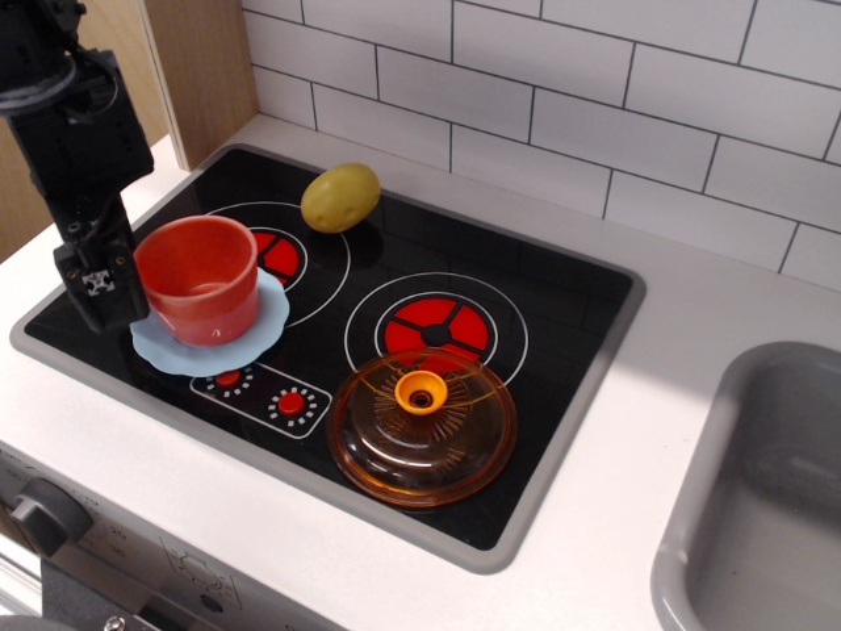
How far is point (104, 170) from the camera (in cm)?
33.8
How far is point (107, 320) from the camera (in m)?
0.365
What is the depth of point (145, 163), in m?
0.344
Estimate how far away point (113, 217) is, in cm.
40.3
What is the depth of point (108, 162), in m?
0.337
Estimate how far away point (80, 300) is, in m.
0.343
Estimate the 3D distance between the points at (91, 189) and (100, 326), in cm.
6.3
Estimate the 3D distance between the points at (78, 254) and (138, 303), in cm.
3.9
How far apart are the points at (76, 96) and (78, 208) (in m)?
0.044
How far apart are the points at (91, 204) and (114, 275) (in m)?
0.032
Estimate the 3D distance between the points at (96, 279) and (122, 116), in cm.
6.8
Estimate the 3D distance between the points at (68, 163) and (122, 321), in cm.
7.7
